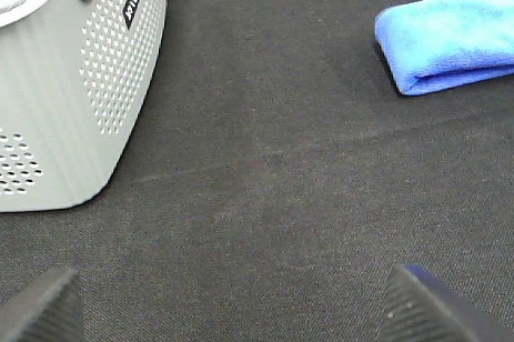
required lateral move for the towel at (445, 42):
Right.
